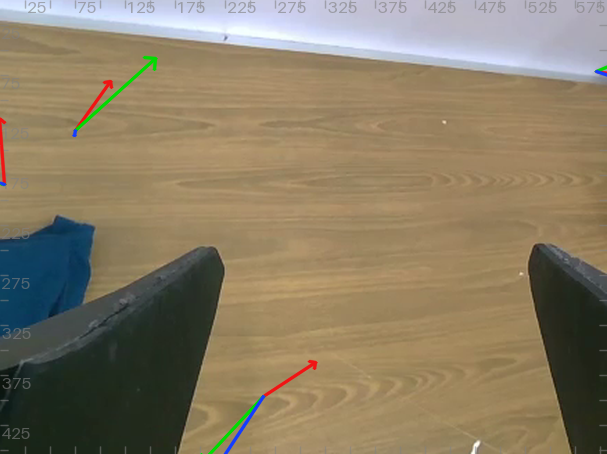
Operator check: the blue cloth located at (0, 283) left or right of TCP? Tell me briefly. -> For the blue cloth located at (0, 283), it's left.
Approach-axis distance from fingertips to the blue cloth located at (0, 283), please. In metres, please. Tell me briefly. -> 0.116 m from the fingertips.
